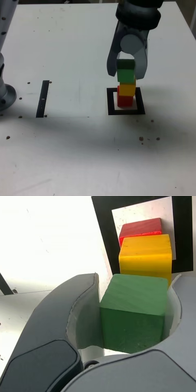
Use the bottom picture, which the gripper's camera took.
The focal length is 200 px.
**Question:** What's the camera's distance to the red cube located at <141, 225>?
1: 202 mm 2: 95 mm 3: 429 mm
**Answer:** 1: 202 mm

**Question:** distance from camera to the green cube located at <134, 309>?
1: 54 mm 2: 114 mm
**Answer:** 2: 114 mm

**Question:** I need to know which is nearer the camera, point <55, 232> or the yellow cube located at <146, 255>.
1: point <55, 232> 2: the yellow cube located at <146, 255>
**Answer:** 2: the yellow cube located at <146, 255>

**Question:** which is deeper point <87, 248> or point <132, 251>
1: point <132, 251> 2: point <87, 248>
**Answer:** 2: point <87, 248>

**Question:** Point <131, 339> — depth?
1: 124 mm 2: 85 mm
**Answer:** 1: 124 mm

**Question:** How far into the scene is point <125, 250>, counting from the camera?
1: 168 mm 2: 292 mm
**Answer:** 1: 168 mm

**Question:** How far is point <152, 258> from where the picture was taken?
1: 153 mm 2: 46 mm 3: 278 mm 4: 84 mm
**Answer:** 1: 153 mm

